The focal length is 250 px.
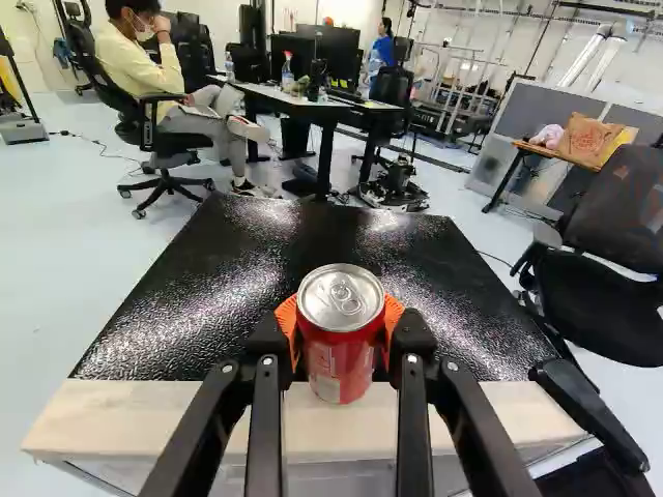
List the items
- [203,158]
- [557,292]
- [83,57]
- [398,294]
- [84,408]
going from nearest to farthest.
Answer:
[84,408] < [398,294] < [557,292] < [83,57] < [203,158]

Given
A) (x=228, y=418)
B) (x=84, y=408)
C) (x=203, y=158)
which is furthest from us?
(x=203, y=158)

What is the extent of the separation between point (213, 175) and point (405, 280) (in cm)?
252.6

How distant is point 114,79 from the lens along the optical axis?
3.702ft

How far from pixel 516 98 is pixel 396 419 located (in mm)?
3334

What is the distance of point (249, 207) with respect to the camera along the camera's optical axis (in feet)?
1.36

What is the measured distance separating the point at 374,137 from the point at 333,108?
80.9 cm

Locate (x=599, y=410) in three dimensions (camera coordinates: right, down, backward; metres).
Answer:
(0.232, 0.136, -0.214)

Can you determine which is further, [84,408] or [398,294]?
[398,294]

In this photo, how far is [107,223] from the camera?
1.57 m

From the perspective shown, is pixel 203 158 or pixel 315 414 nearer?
pixel 315 414

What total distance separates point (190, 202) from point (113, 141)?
178.6 centimetres

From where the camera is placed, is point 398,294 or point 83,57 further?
point 83,57

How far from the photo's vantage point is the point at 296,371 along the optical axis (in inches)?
8.41

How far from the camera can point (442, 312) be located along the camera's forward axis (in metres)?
0.30

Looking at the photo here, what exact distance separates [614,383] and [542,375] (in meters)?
1.60

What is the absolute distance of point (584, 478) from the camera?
0.683 feet

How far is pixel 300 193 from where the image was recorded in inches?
92.16

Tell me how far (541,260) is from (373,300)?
4.218 ft

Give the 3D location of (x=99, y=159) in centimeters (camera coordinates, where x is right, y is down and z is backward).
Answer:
(-229.0, -94.0, -228.1)

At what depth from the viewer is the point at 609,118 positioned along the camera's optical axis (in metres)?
2.13

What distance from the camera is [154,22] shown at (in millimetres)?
1153

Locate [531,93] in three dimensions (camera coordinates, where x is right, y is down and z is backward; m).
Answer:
(1.848, -1.612, -2.354)
